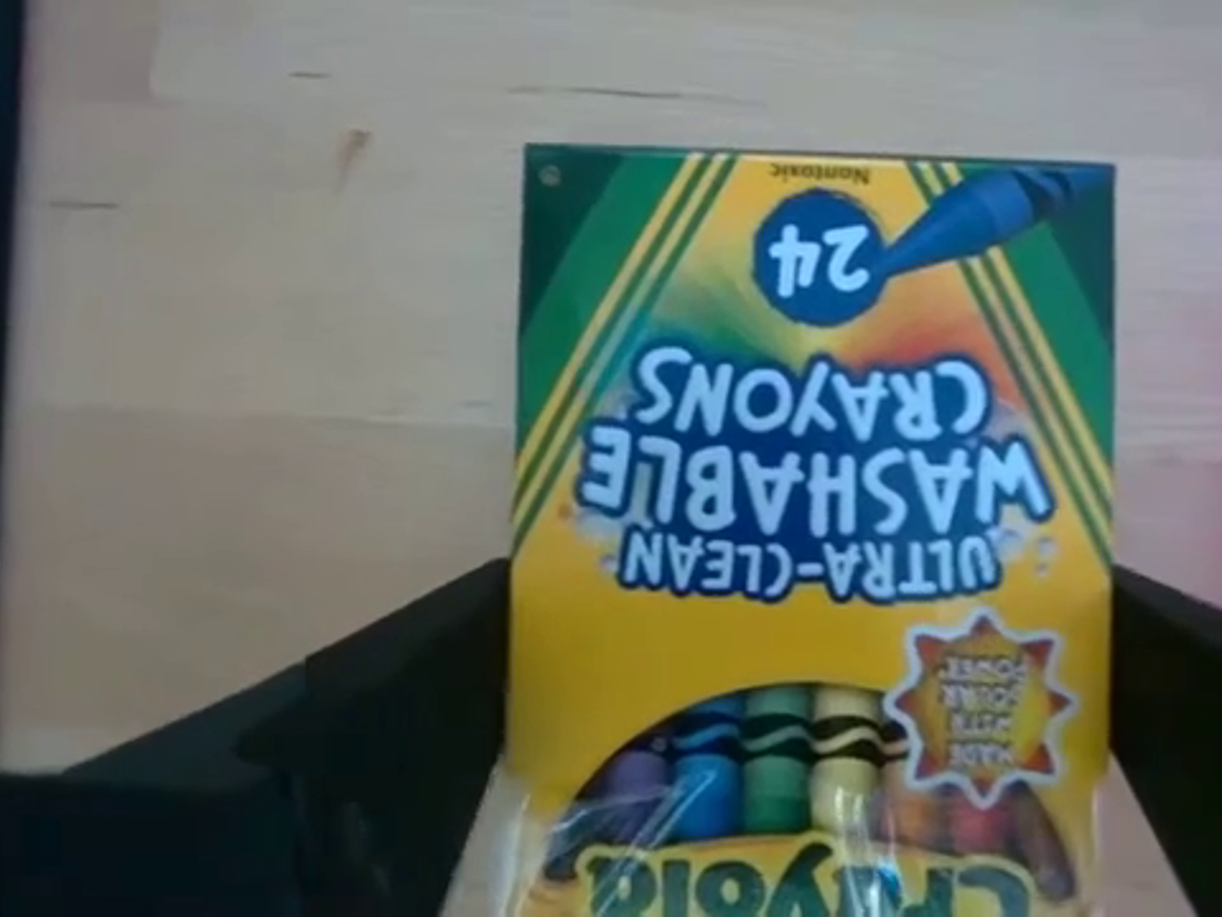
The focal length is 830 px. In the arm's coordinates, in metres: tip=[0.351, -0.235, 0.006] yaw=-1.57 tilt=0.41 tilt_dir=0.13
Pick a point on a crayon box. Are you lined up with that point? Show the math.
Crayon box: at (808, 510)
Spot straight below the gripper: (805, 600)
Gap right in the image ≈ -0.001 m
Gap up in the image ≈ 0.012 m
Image right, in the arm's axes = (cos(yaw), sin(yaw)) = (cos(-1.57), sin(-1.57)) = (0.001, -1.000)
Image up, in the arm's axes = (-sin(yaw), cos(yaw)) = (1.000, 0.001)
Move = gap right · image right + gap up · image up = -0.001 · (0.001, -1.000) + 0.012 · (1.000, 0.001) = (0.012, 0.001) m
Target = tip + move = (0.351, -0.235) + (0.012, 0.001) = (0.363, -0.234) m
Length of the move = √(0.012² + 0.001²) = 0.012 m
Lined up (within 0.02 m)? 0.012 < 0.02, so yes
